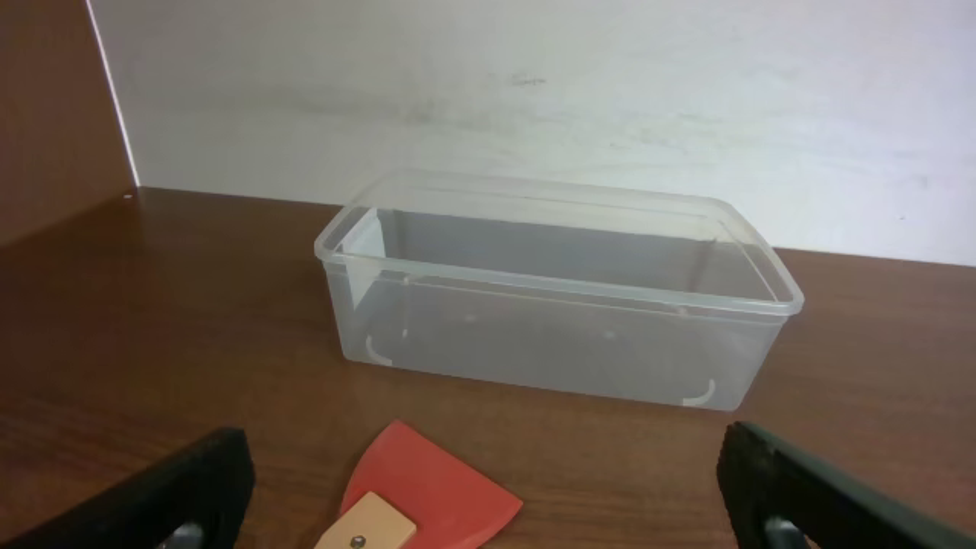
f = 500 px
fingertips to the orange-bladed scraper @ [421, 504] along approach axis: 0.114 m.
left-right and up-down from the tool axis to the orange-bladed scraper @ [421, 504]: 0.036 m to the left; 0.155 m down.
